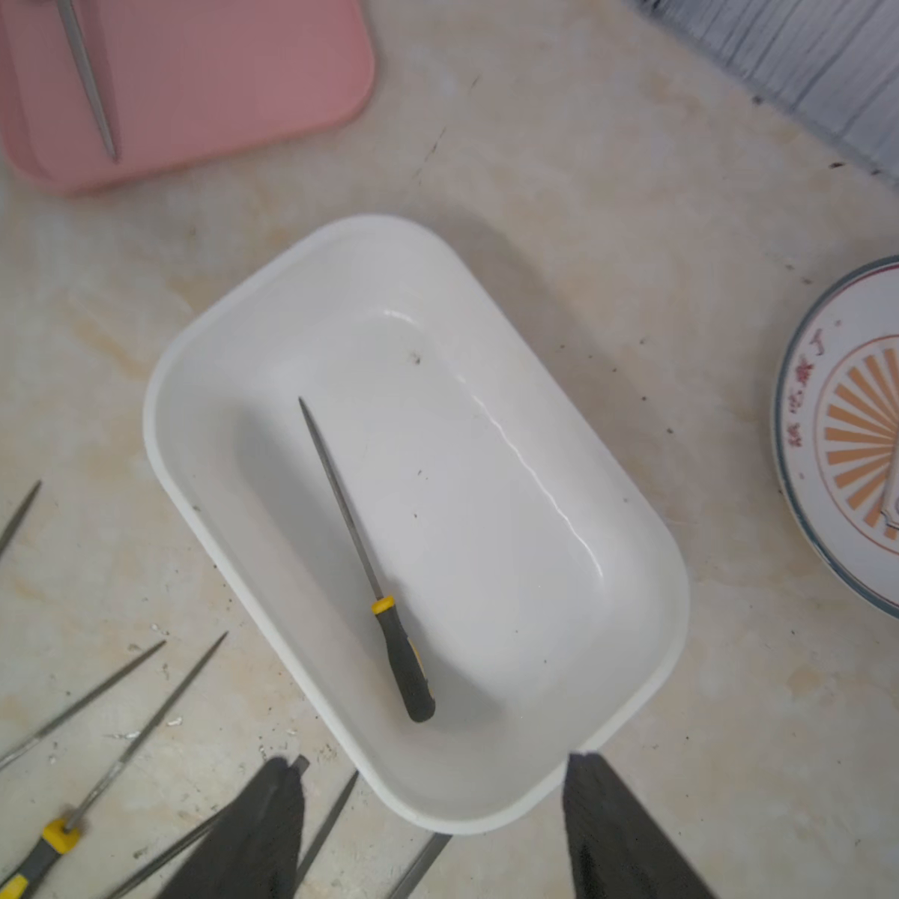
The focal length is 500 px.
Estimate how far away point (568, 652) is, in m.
0.264
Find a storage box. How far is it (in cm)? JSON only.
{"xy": [476, 499], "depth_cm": 27.8}
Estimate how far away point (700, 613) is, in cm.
27.9
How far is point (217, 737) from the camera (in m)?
0.265
